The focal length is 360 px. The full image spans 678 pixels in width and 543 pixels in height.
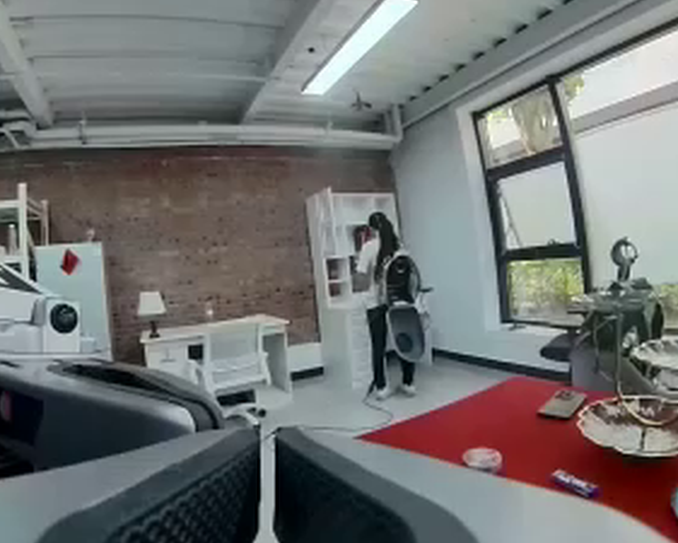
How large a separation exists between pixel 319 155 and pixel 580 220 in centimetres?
274.1

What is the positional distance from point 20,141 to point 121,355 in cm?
218.8

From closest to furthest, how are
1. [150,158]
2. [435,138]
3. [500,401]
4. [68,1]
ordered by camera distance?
[500,401] → [68,1] → [150,158] → [435,138]

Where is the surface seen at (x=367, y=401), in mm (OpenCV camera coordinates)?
(264, 1109, 3061)

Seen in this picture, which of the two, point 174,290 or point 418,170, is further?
point 418,170

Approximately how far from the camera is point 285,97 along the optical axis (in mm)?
3405

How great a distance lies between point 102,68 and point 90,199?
4.055 feet

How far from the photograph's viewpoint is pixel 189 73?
2370mm

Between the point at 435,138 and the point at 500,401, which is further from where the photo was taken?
the point at 435,138

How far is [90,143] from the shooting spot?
263.2 centimetres

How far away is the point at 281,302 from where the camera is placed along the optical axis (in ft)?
12.367

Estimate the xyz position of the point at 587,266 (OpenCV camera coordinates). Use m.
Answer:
(2.122, -0.019, 2.900)

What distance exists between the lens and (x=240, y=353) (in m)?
2.601

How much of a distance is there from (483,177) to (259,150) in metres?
2.404

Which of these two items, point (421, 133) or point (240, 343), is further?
point (421, 133)

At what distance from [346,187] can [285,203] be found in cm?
81.4

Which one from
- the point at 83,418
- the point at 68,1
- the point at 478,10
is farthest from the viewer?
the point at 478,10

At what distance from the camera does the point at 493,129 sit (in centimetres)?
359.9

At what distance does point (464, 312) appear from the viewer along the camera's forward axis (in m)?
3.845

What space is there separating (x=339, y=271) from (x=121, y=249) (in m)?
2.242

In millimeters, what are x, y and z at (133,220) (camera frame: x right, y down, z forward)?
(-1926, -472, 3057)

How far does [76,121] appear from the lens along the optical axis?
2825mm

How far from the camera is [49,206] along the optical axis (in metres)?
2.657
